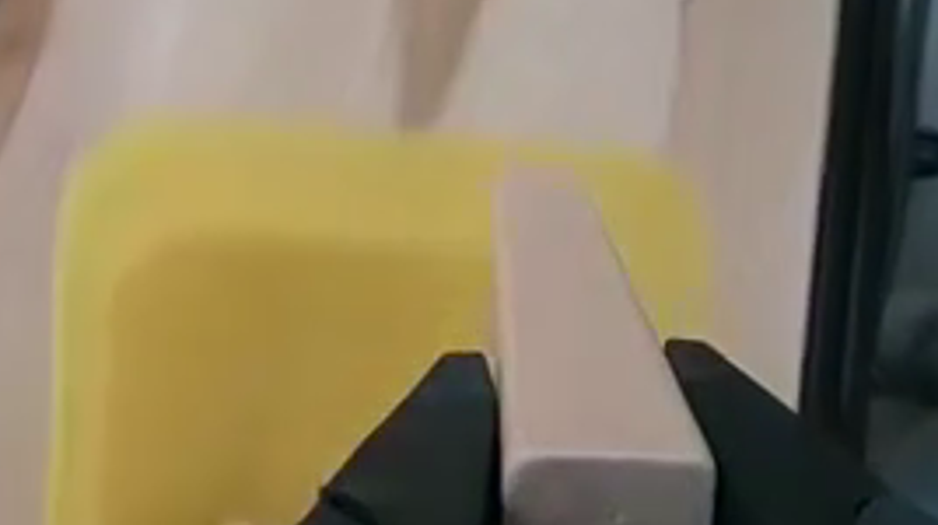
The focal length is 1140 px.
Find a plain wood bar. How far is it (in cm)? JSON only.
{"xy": [596, 502], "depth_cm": 7.7}
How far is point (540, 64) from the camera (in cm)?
30.3
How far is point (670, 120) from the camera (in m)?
0.312
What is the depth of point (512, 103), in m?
0.299
